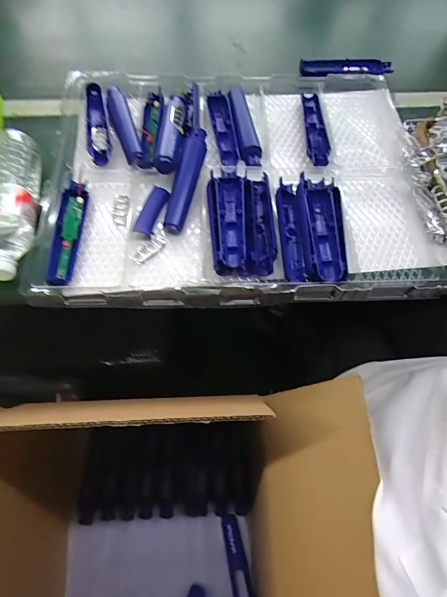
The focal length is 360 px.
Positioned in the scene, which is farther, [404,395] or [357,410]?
[404,395]

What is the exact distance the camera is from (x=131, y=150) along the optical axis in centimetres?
57.1

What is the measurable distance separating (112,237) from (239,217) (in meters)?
0.19

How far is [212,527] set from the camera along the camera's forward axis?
0.71 metres

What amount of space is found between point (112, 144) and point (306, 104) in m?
0.34

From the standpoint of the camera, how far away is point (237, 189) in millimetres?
537

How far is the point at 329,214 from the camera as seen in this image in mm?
515

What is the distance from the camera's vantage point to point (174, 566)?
2.274 ft

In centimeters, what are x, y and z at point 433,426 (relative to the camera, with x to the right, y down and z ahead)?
(21.7, 13.2, 37.6)

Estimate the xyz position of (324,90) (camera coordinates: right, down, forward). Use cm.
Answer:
(17.5, -36.0, 63.0)

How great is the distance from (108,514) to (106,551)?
6.5cm

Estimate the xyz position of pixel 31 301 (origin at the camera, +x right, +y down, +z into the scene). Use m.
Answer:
(-0.246, 0.004, 0.466)

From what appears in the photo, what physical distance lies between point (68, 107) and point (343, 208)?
19.32 inches

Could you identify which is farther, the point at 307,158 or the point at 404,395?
the point at 307,158

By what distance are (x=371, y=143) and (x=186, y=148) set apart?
0.993ft

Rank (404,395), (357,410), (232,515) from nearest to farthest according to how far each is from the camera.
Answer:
1. (357,410)
2. (404,395)
3. (232,515)

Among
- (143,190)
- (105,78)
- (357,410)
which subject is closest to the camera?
(357,410)

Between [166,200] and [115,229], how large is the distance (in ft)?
0.28

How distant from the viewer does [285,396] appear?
0.51 metres

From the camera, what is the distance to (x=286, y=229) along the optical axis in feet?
1.75

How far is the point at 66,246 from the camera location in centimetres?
50.1

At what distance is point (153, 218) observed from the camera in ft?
1.74
